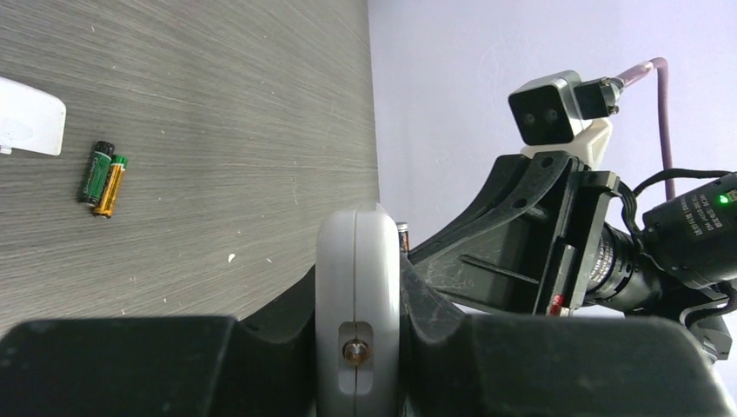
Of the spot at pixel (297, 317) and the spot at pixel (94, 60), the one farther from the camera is the spot at pixel (94, 60).
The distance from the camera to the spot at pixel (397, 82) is 83.5 centimetres.
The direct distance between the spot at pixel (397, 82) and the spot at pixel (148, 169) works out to 65.2 centimetres.
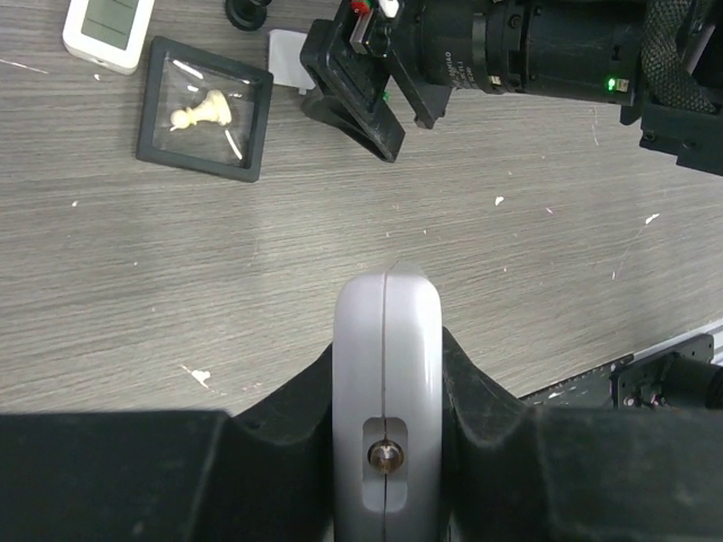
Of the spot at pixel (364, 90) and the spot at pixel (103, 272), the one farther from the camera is the spot at pixel (103, 272).
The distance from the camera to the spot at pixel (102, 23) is 27.0 centimetres.
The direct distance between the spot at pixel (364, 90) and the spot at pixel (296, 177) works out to 11.3 centimetres.
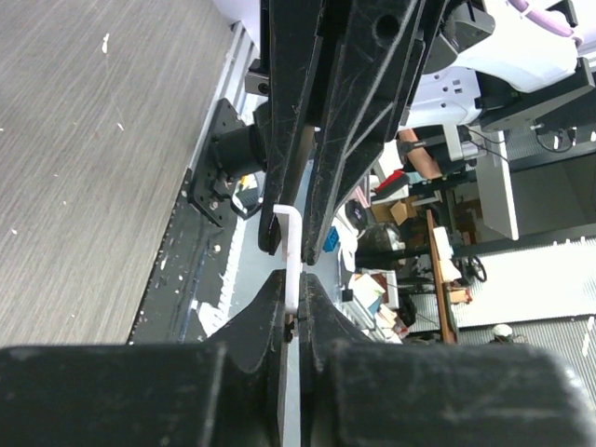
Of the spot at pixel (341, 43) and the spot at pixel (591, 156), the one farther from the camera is the spot at pixel (591, 156).
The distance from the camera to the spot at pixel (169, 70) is 50.5 centimetres.
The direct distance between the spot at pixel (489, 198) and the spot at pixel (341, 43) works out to 102.4 centimetres.
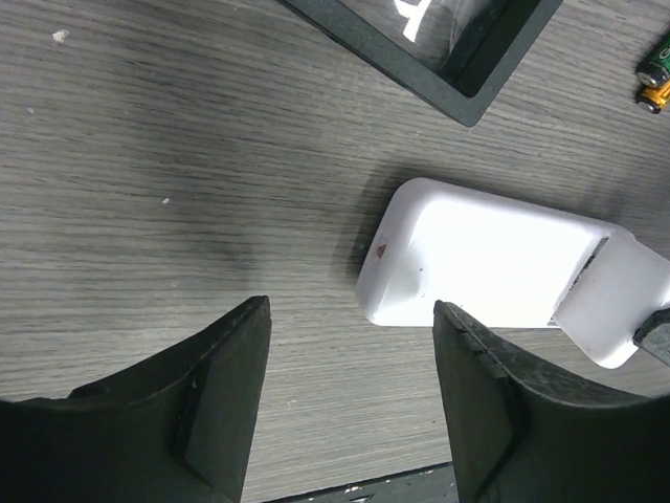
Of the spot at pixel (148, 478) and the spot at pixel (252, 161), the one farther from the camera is the spot at pixel (252, 161).
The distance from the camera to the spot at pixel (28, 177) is 11.5 centimetres.
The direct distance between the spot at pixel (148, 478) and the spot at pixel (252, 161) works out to 8.9 centimetres.
